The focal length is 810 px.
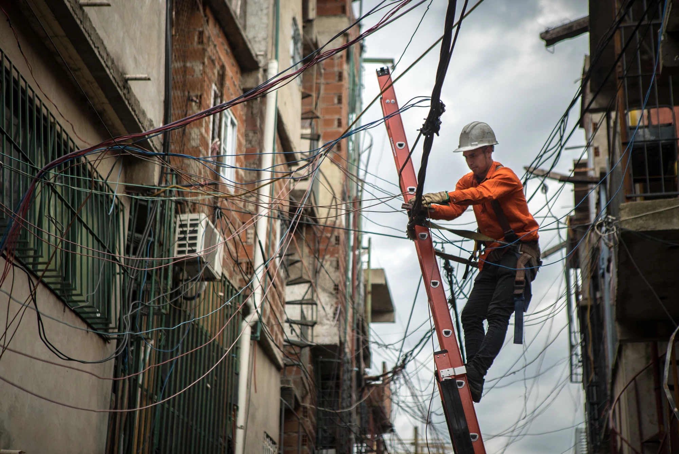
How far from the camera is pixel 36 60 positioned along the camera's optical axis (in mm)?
6855

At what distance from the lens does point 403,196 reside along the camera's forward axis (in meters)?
6.68

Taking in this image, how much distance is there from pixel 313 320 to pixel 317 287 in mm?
1415

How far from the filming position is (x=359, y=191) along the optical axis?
21828 mm

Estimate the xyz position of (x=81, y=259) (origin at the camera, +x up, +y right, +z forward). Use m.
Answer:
(-0.30, -2.37, 7.48)

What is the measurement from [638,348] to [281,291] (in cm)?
624

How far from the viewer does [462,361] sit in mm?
6234

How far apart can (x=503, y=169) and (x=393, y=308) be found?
22.6 metres

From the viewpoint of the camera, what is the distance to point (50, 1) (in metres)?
6.60

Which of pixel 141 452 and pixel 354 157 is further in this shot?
pixel 354 157

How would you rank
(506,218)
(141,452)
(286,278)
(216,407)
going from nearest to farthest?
1. (506,218)
2. (141,452)
3. (216,407)
4. (286,278)

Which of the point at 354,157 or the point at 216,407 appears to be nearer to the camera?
the point at 216,407

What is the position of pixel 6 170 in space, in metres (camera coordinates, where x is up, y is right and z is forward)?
(0.44, -2.60, 6.36)

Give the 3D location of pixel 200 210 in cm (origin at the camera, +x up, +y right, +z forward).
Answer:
(21, -182, 1064)

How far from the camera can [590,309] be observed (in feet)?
65.4

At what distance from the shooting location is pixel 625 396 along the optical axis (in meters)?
11.7

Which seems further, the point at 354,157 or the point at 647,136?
the point at 354,157

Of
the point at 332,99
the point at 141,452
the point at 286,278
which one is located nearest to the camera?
the point at 141,452

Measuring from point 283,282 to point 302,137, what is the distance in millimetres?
5346

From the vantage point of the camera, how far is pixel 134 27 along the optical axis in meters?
8.66

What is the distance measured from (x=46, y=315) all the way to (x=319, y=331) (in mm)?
12665

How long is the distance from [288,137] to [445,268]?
332 inches

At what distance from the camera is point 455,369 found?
241 inches
